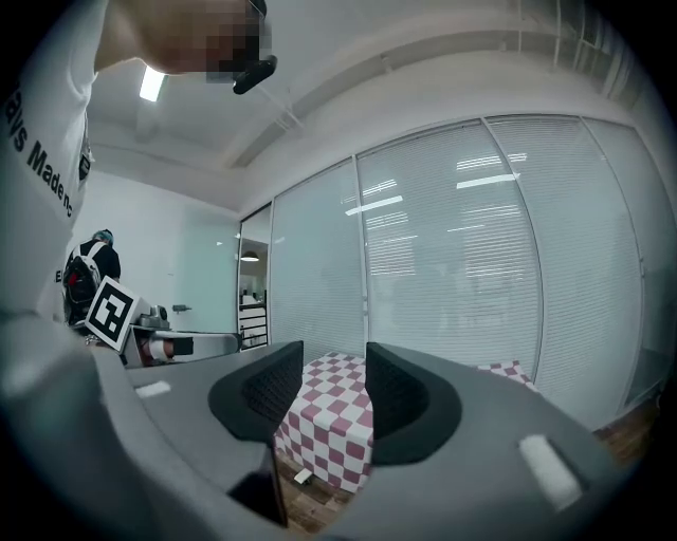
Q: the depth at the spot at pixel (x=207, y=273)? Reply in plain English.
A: 2.01 m, roughly.
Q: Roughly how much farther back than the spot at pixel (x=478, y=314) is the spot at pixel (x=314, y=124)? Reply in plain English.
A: 0.97 m behind.
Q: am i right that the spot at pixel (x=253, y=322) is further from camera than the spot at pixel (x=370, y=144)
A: yes
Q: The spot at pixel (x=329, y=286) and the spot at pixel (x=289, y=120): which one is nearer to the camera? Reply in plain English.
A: It's the spot at pixel (x=329, y=286).
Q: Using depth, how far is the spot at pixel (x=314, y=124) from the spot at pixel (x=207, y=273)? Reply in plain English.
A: Roughly 2.60 m.
